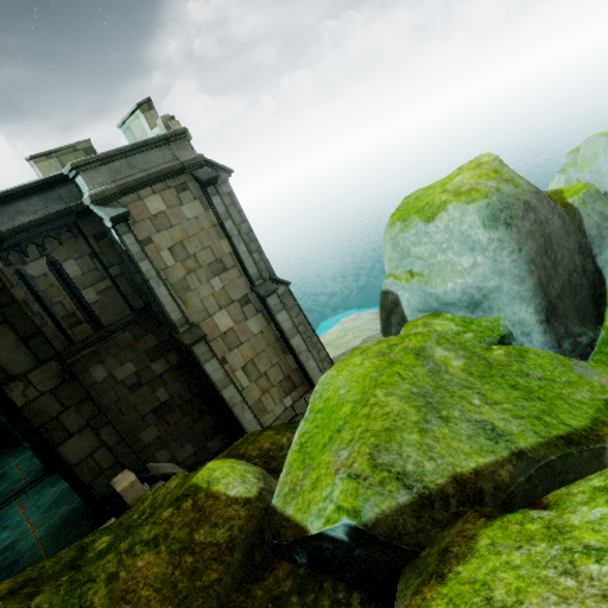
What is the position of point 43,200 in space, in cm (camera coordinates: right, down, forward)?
(-810, -313, 1573)

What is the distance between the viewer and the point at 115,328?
16.5m

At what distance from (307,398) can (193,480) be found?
1535cm

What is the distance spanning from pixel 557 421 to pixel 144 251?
50.1 feet

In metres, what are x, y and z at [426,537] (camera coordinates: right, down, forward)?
(0.76, 1.46, 2.56)

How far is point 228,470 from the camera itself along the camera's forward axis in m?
4.06

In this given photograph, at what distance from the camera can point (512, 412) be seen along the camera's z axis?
319 centimetres

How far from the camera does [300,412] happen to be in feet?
62.3

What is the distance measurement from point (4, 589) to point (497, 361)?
194 inches

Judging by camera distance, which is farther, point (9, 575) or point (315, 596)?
point (9, 575)

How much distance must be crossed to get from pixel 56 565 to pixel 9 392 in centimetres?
275

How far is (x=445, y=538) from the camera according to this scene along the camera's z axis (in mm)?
2320

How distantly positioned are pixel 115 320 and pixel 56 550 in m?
10.9

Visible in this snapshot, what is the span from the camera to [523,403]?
327 cm

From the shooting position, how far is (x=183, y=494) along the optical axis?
3911mm

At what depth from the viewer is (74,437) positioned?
672 cm

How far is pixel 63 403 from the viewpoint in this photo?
6.69m

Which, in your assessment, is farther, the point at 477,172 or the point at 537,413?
the point at 477,172

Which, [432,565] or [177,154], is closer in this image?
[432,565]

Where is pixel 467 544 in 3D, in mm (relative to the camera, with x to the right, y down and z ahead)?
(835, 1230, 2068)

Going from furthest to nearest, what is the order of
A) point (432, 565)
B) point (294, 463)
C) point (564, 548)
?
point (294, 463), point (432, 565), point (564, 548)

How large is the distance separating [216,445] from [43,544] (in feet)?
36.6

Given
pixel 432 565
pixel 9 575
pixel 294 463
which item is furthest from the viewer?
pixel 9 575
